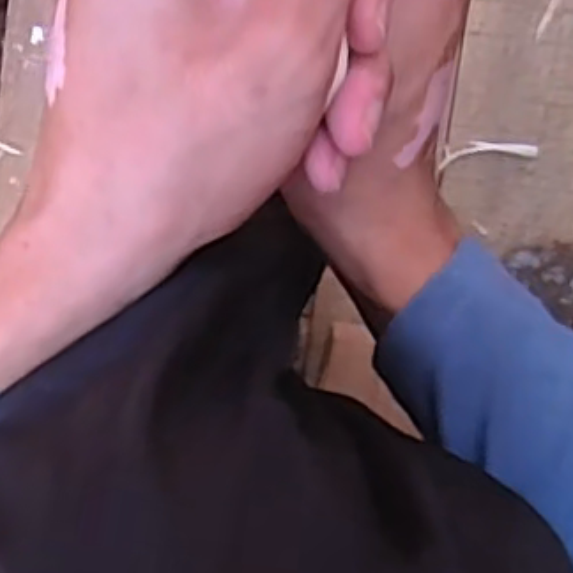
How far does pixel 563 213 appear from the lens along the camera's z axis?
56.3cm

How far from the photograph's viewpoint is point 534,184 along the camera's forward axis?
0.563m

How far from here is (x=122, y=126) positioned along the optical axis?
218mm

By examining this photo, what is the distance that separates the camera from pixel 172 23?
21.5cm

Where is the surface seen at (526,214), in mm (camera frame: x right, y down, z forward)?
(140, -42, 571)

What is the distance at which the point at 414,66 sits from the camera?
0.898ft

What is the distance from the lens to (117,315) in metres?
0.242

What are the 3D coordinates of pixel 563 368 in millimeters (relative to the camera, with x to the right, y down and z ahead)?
(87, 25, 310)

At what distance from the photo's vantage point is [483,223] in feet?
1.920

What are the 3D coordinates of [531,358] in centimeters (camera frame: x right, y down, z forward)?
(7.6, 2.2, 30.6)

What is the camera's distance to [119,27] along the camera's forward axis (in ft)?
0.707

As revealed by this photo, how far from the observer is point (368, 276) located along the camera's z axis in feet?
0.995
